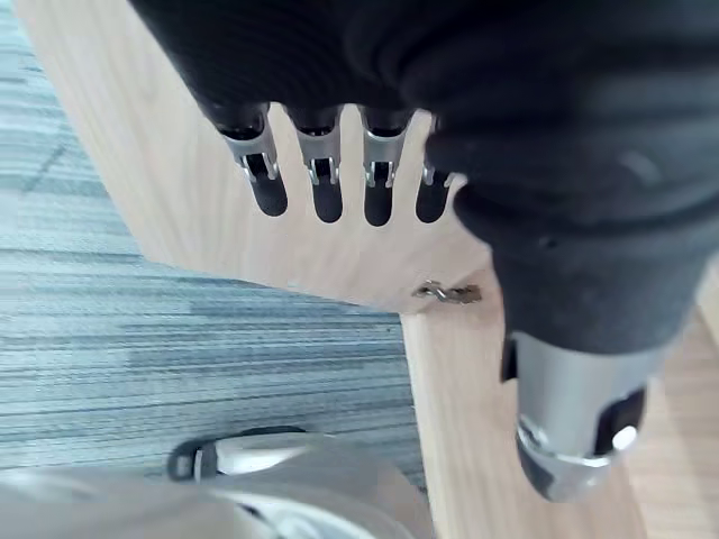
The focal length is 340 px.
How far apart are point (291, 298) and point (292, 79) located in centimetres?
57.0

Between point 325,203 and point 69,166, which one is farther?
point 69,166

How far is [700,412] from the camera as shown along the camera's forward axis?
510mm

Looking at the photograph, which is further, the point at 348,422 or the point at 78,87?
the point at 348,422

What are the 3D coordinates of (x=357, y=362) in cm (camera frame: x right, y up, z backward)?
(-2.1, -14.9, -61.6)

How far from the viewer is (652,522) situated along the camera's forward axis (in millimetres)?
571

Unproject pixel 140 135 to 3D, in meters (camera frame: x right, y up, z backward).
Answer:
(-0.190, 0.120, -0.283)

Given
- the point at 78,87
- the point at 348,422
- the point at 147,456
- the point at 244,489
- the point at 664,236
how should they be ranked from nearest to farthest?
the point at 664,236 < the point at 244,489 < the point at 78,87 < the point at 147,456 < the point at 348,422

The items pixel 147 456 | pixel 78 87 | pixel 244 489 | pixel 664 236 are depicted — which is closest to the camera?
pixel 664 236

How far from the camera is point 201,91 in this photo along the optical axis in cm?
7.9

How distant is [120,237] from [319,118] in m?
0.590

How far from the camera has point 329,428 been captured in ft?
1.831

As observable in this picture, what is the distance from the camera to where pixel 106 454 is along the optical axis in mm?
455

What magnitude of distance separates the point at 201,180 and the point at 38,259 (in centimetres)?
39.4

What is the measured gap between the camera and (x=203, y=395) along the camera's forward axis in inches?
20.38

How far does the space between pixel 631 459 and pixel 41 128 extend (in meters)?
1.199

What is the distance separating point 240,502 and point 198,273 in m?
0.480

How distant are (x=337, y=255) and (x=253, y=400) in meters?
0.279

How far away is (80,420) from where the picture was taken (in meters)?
0.460

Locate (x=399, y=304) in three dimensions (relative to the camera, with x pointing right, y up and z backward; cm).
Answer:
(5.1, -4.3, -58.3)

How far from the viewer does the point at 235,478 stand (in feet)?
0.671

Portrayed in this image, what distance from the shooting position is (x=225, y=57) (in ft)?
0.214

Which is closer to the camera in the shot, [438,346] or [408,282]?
[408,282]
